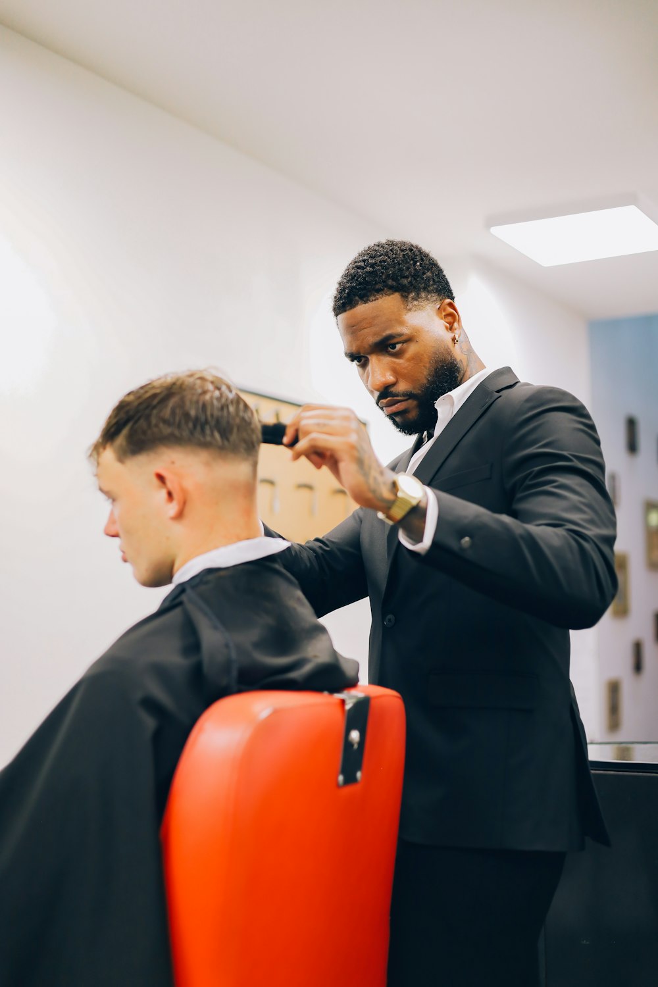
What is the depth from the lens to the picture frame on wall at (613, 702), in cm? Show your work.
Edge pixels: (614, 678), (613, 733)
Real size parallel to the image plane ≈ 37.9 cm
Size in the image = √((614 - 613)² + (733 - 678)²) = 55 px
Focal length ≈ 920 px
Depth = focal length · real size / size in the image = 920 · 37.9 / 55 = 634.0 cm
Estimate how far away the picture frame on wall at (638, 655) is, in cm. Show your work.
Edge pixels: (637, 639), (638, 675)
Real size parallel to the image plane ≈ 26.5 cm
Size in the image = √((638 - 637)² + (675 - 639)²) = 36 px
Depth = focal length · real size / size in the image = 920 · 26.5 / 36 = 677.2 cm
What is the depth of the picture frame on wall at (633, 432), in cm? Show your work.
Edge pixels: (631, 415), (633, 455)
Real size parallel to the image plane ≈ 30.7 cm
Size in the image = √((633 - 631)² + (455 - 415)²) = 40 px
Depth = focal length · real size / size in the image = 920 · 30.7 / 40 = 706.1 cm
